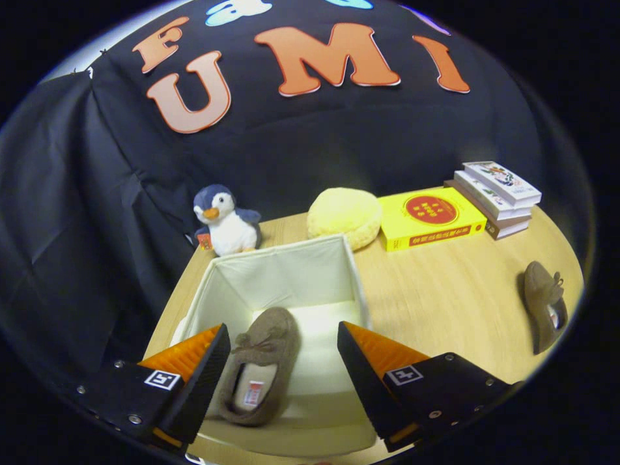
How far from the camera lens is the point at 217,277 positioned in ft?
0.89

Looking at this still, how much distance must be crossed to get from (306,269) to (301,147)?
458 millimetres

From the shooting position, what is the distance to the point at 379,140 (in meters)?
0.56

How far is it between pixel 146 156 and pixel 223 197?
20.55 inches

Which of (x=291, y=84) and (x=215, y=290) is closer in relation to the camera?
(x=215, y=290)

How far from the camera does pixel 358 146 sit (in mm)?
576

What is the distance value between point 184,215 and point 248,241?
0.49m

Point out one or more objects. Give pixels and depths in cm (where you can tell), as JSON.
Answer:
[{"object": "table", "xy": [446, 297], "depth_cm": 29.9}, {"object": "open box", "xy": [355, 277]}, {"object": "yellow cushion", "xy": [345, 215], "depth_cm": 39.7}, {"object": "yellow book", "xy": [430, 219], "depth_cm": 42.9}, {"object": "penguin", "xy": [223, 222], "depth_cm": 48.3}]

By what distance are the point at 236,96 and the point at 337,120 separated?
30.3cm

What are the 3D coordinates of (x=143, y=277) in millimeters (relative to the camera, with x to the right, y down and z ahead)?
(-702, 215, 689)

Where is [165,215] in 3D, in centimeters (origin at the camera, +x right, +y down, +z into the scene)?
(-62.3, -9.4, 77.6)

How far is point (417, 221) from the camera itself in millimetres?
433

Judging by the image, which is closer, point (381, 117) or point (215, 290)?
point (215, 290)

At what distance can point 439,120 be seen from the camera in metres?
0.49

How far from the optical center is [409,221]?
0.44 metres

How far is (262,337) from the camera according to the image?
275 mm

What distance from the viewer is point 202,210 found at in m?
0.44

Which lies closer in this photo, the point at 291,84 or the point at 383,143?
the point at 291,84
